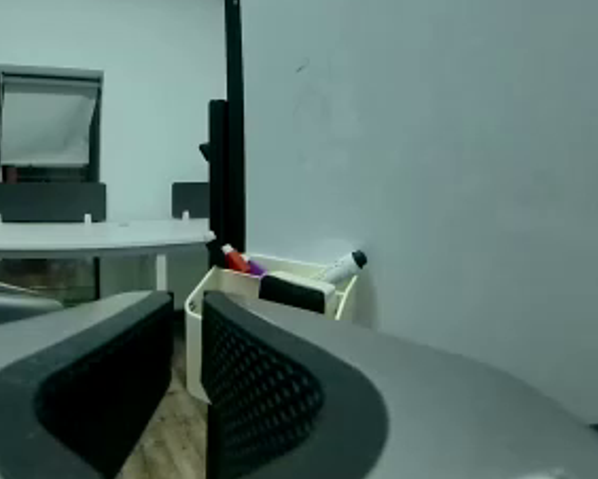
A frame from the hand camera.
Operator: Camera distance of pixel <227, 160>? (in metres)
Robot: about 0.33 m
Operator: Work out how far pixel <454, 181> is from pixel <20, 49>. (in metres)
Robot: about 2.30 m
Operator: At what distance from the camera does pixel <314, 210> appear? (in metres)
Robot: about 0.31 m
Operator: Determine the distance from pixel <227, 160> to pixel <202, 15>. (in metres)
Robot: about 2.28 m
